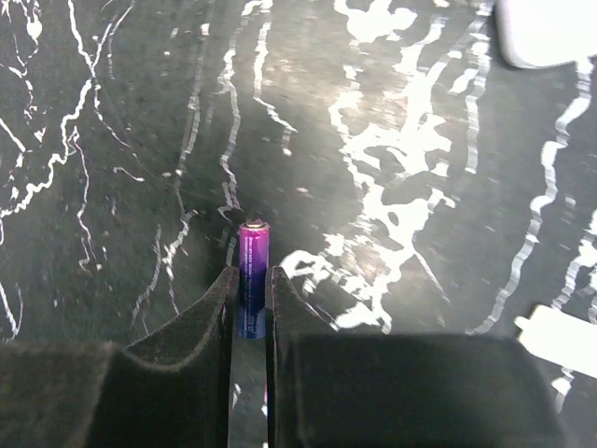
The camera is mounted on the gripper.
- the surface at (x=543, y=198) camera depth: 7.3 in
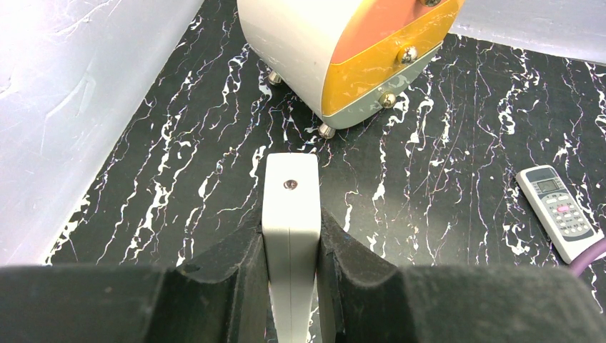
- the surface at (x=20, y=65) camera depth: 12.2 in
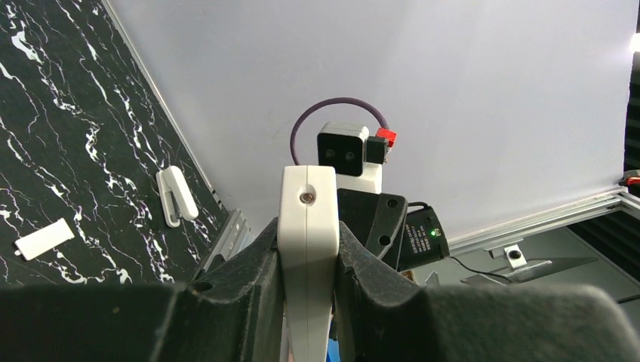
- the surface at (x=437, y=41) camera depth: 26.2 in
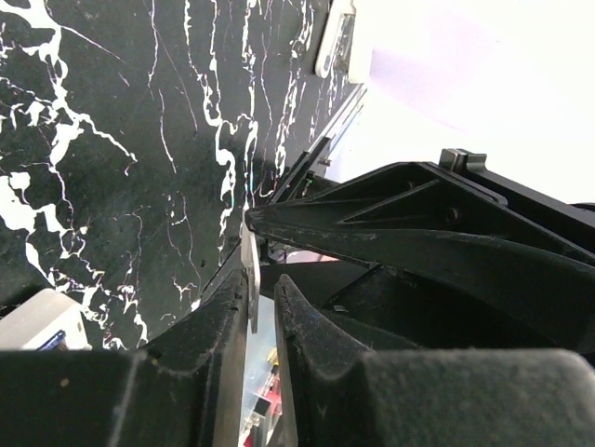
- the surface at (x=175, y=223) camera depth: 10.0 in
